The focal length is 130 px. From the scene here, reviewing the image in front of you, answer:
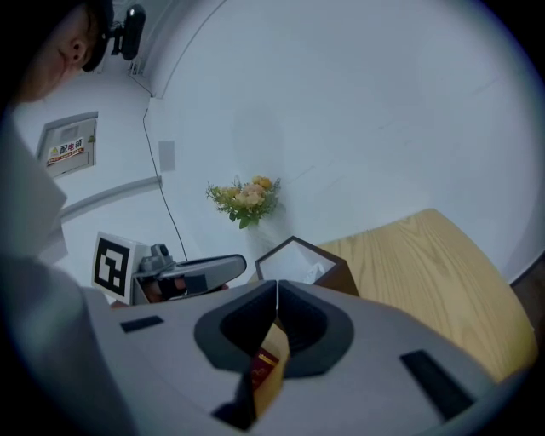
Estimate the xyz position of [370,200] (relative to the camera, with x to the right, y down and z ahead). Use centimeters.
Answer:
(24.8, -4.2, 29.4)

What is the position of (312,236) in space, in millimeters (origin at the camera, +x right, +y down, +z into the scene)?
(122, 65, 410)

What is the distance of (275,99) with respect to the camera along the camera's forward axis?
307 millimetres

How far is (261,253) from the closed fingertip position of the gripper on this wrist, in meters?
0.458

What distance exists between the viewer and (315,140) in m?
0.308

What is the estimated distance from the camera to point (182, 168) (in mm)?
653

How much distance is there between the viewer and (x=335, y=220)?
1.173ft

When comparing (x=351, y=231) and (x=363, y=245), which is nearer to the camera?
(x=363, y=245)

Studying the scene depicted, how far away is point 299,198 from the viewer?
1.282 feet

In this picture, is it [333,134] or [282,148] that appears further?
[282,148]

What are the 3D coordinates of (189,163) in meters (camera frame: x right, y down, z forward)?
(-0.476, -0.296, 0.605)

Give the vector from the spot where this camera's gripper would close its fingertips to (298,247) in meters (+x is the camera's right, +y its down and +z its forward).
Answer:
(0.068, 0.030, 0.232)

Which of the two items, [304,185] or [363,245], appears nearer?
[363,245]

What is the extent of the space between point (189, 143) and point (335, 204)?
2.475ft

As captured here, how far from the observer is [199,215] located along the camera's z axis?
0.703 metres

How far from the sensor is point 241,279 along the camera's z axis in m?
0.711

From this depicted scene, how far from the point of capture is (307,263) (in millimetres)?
345

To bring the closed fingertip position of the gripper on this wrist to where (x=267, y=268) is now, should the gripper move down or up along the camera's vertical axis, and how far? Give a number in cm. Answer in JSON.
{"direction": "down", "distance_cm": 8.3}

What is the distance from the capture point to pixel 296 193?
388 millimetres

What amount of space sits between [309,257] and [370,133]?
1.108 feet

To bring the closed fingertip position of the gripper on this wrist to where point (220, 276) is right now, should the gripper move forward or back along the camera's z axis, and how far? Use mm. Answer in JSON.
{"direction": "forward", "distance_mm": 33}

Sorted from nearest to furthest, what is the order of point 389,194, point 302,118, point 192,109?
point 389,194 < point 302,118 < point 192,109

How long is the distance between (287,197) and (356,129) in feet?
0.892

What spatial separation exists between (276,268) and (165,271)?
0.260 metres

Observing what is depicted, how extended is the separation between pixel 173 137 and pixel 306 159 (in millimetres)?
878

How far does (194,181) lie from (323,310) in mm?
775

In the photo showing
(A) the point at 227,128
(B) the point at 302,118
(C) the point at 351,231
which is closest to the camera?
(B) the point at 302,118
